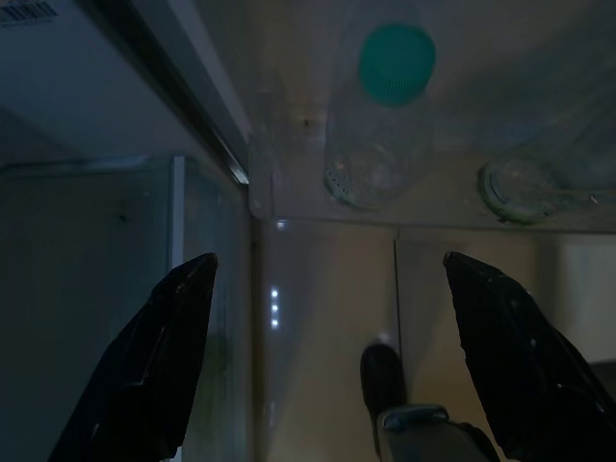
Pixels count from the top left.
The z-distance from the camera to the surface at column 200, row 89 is twenty-seven centimetres.
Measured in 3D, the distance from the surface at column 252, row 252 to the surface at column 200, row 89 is forty-four centimetres.
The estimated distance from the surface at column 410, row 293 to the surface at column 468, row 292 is sixty centimetres.
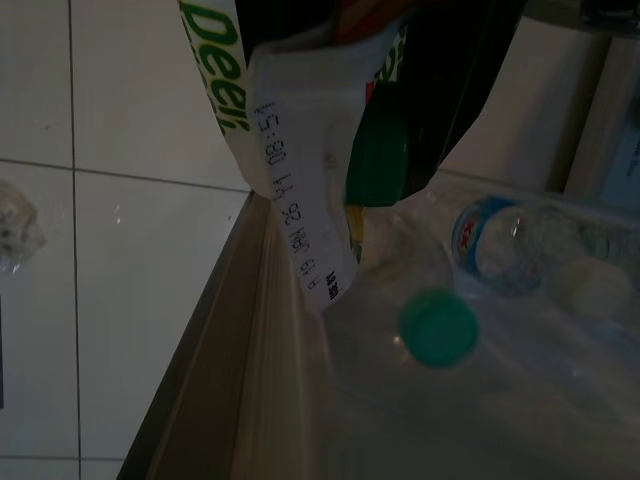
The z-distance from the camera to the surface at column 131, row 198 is sixty-four centimetres.
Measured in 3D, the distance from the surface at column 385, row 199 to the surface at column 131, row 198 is sixty-five centimetres.
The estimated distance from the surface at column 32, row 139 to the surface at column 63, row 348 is thirty-seven centimetres.
